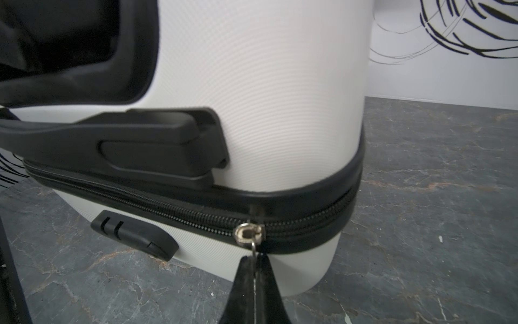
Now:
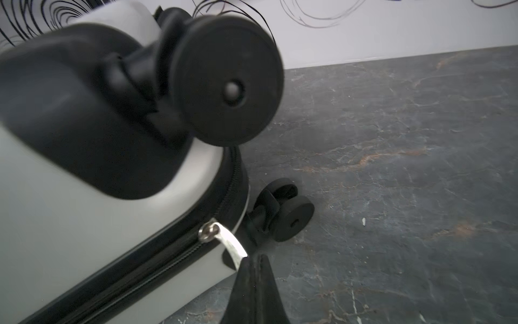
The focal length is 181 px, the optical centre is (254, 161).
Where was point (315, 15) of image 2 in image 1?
[381, 51]
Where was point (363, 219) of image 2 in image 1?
[440, 237]
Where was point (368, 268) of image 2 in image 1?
[452, 281]
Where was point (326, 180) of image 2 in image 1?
[395, 195]
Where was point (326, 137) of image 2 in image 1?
[389, 159]
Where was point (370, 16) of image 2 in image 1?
[434, 62]
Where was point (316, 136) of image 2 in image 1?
[378, 155]
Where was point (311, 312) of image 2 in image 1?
[396, 309]
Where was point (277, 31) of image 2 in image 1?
hidden
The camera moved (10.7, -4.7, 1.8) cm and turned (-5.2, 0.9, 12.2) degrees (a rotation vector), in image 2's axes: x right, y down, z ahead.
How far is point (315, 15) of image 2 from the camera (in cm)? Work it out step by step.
Same point in image 1: (381, 51)
Lens distortion: small, but non-square pixels can throw off triangulation
Estimated depth: about 41.4 cm
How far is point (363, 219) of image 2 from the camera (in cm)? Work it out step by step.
Same point in image 1: (440, 237)
Lens distortion: small
Corrected for the turn = (440, 237) rotated by (5.2, -0.9, -12.2) degrees = (440, 179)
Shift in x = 440 - 363 = 77 px
Pixels from centre = 440 - 254 = 186 px
Depth = (focal length * move right - pixels from centre * move ahead) / shift = (181 * 10.7 - 186 * 1.8) / 77 = (1936.7 - 334.8) / 77 = 1601.9 / 77 = 20.8 cm
